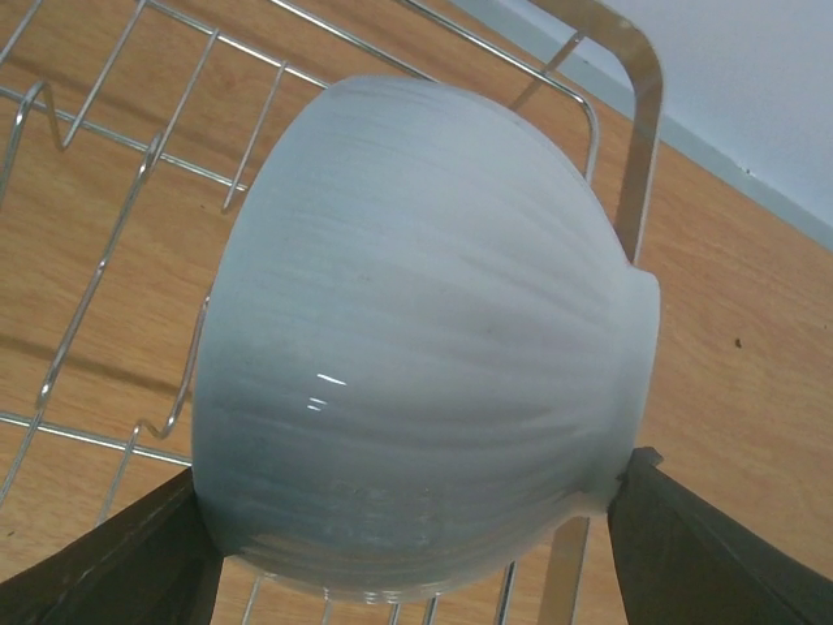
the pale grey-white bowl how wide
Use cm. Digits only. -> 7.0
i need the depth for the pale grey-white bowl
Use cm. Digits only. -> 7.0
